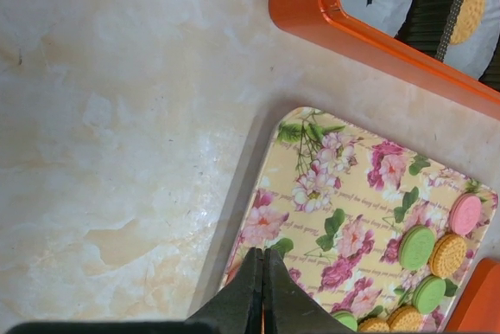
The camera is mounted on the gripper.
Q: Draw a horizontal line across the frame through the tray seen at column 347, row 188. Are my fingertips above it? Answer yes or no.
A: No
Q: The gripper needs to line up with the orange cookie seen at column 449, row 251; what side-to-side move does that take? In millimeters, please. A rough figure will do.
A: Right: 191 millimeters
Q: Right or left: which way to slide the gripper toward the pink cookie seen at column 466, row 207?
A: Right
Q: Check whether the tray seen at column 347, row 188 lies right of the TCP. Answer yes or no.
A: Yes
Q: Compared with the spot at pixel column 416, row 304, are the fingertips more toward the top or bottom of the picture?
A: Top
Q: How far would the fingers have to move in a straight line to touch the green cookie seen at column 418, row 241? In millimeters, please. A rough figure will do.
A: 251 millimeters
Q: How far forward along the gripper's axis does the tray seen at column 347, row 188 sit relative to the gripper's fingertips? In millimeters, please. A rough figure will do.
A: 123 millimeters
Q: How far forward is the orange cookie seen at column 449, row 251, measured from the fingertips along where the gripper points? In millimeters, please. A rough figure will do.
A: 131 millimeters
